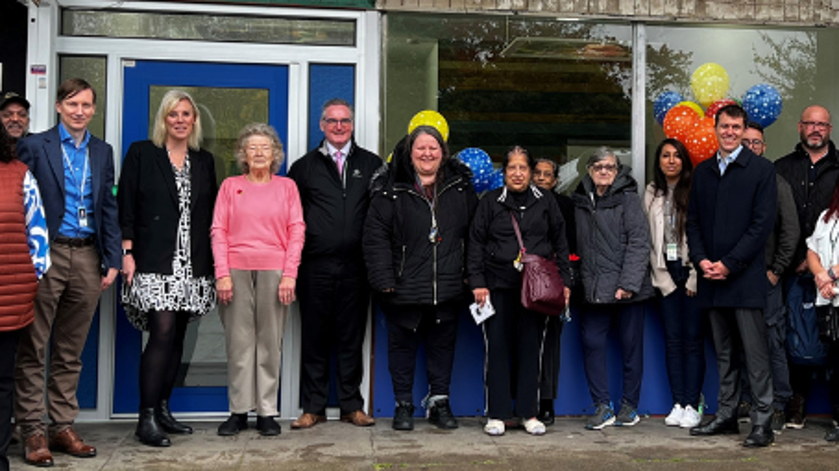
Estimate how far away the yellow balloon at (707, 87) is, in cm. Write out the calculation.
Edges: (706, 62), (706, 107)
Physical size ~ 32.5 cm
Apparent size = 107 - 62 = 45 px
Focal length ~ 1080 px
Depth = focal length * physical size / apparent size = 1080 * 32.5 / 45 = 780.0 cm
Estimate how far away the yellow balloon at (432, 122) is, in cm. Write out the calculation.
Edges: (408, 122), (449, 130)
Physical size ~ 27.7 cm
Apparent size = sqrt((449 - 408)**2 + (130 - 122)**2) = 42 px
Depth = focal length * physical size / apparent size = 1080 * 27.7 / 42 = 712.3 cm
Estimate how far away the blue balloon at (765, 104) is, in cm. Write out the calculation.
Edges: (762, 83), (763, 126)
Physical size ~ 31.2 cm
Apparent size = sqrt((763 - 762)**2 + (126 - 83)**2) = 43 px
Depth = focal length * physical size / apparent size = 1080 * 31.2 / 43 = 783.6 cm
